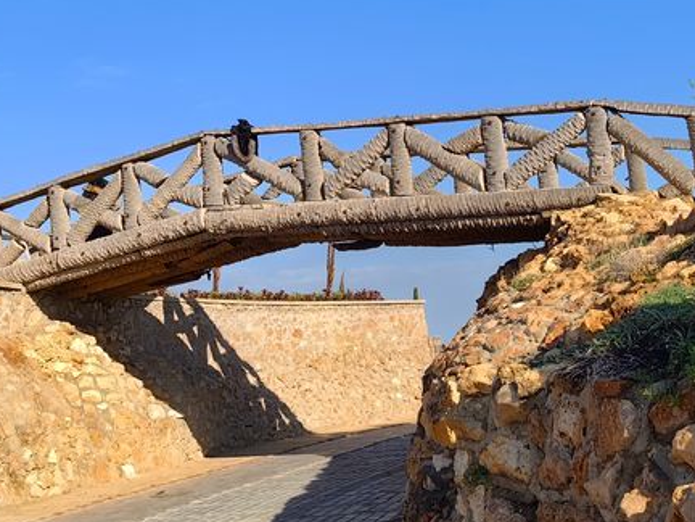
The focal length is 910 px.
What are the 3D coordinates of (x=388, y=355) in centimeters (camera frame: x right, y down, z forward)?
(126, 287, 2793)

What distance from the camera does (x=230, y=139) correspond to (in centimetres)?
1391

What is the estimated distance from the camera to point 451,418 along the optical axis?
649 centimetres

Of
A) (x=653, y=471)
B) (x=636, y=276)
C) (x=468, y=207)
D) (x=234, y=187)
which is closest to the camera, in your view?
(x=653, y=471)

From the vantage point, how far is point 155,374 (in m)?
18.6

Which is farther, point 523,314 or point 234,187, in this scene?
point 234,187

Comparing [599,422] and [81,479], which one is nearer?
[599,422]

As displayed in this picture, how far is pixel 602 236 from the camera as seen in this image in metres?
9.58

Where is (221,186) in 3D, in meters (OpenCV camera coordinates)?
(-1.96, -1.17, 14.11)

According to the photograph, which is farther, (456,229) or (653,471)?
(456,229)

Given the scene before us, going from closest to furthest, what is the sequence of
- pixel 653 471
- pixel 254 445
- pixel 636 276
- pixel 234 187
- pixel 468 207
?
pixel 653 471 < pixel 636 276 < pixel 468 207 < pixel 234 187 < pixel 254 445

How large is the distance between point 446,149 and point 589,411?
7.56 meters

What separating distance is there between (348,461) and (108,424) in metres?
4.66

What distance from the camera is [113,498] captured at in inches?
546

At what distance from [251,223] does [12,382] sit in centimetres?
493

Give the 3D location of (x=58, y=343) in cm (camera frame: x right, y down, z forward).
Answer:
(-528, 151, 1679)

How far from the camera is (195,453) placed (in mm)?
18165

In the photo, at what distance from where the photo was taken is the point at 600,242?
366 inches

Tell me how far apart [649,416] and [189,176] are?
1063 cm

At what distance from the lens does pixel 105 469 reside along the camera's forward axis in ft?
51.6

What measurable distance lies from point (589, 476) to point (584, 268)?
3.67 meters

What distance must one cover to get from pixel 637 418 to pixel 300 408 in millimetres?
19508

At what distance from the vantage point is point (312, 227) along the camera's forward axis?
1334 cm
